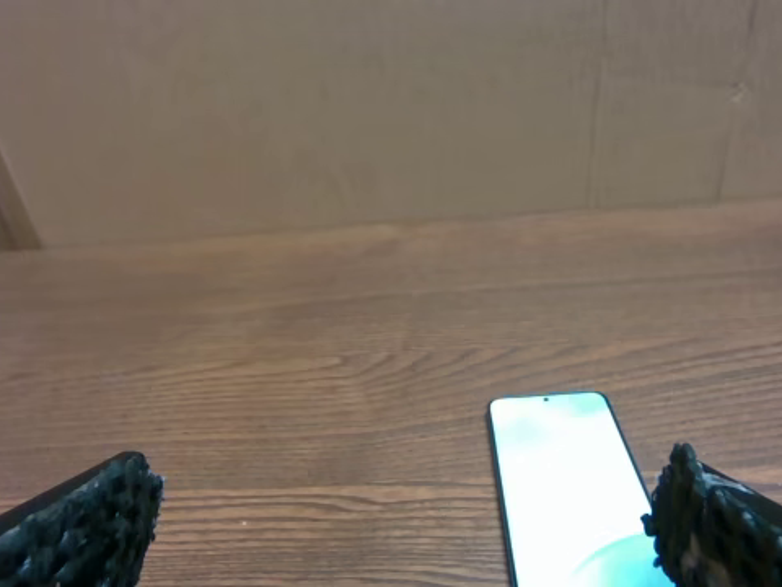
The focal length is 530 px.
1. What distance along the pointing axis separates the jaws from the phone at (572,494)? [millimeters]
about 131 mm
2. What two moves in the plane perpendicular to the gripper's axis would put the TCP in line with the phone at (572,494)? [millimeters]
right by 83 mm, down by 143 mm
